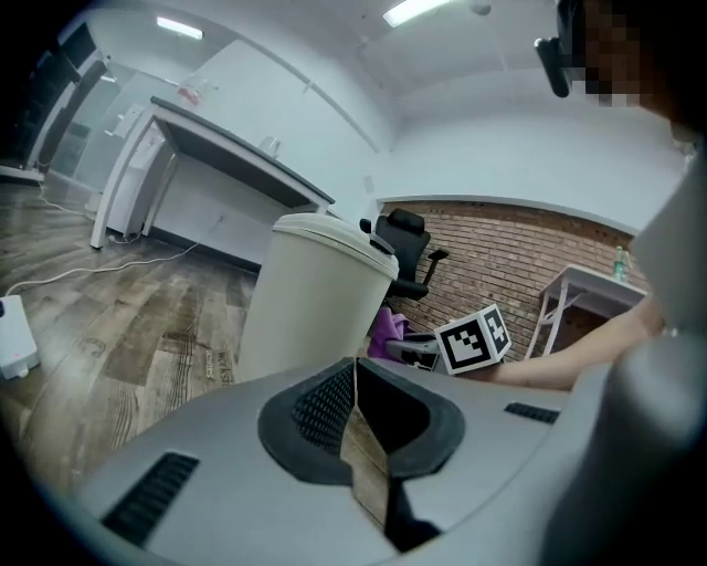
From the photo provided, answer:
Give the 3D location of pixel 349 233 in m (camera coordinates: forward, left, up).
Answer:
(0.215, 0.006, 0.055)

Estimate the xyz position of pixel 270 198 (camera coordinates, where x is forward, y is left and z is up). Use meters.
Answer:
(1.382, 0.783, 0.718)

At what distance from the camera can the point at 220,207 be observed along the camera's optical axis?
1.145m

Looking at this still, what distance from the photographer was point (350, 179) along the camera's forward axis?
1.865m

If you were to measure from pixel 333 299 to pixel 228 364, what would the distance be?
0.372 m

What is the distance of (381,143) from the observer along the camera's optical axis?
2.005 meters

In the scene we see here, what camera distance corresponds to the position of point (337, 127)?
1567mm

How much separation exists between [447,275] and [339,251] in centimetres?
140.8

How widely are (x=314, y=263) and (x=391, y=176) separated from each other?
2287mm

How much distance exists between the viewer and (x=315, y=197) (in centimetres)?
94.5

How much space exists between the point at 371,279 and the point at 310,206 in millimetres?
1038

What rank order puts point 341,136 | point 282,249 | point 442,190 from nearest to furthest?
1. point 282,249
2. point 442,190
3. point 341,136

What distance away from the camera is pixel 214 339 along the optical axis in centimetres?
39.6

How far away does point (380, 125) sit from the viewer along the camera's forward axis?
1.911 m

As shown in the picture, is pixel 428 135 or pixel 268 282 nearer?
pixel 268 282

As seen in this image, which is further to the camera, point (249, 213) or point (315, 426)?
point (249, 213)

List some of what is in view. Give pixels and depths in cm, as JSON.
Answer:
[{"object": "bin", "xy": [316, 299], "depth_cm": 22.5}]

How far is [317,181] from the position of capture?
1623mm
